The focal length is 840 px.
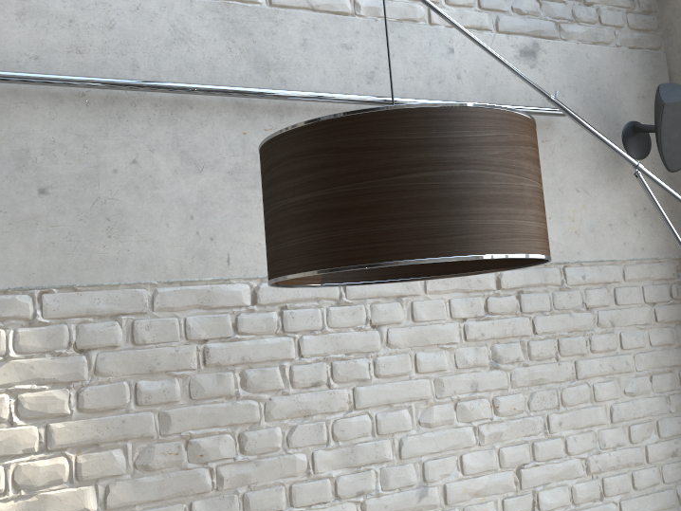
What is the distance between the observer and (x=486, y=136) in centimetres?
144

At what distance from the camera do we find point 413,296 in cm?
251

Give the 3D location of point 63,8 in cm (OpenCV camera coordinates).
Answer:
(-71, -63, 214)

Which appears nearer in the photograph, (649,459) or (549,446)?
(549,446)

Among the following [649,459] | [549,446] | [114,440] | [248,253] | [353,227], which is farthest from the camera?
[649,459]

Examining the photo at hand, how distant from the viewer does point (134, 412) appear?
6.93ft

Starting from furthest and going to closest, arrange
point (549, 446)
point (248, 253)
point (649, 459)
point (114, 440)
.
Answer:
point (649, 459) → point (549, 446) → point (248, 253) → point (114, 440)

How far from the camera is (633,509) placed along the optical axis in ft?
9.13

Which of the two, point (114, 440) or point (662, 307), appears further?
point (662, 307)

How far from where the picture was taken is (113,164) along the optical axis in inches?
84.7

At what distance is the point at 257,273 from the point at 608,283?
1.28 meters

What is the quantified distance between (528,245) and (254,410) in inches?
41.0

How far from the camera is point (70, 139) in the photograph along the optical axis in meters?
2.11

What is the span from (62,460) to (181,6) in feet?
3.98

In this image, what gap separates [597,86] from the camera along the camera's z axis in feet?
9.66

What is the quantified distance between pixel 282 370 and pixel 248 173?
1.78 feet

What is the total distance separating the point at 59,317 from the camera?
2.05m

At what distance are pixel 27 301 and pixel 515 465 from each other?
4.93 ft

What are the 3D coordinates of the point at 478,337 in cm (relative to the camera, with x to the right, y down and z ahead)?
(43, 25, 259)

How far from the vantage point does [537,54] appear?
2836mm

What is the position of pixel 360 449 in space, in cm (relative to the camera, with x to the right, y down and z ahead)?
(6, 54, 237)

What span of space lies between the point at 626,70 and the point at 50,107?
2018 mm

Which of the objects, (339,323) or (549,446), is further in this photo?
(549,446)
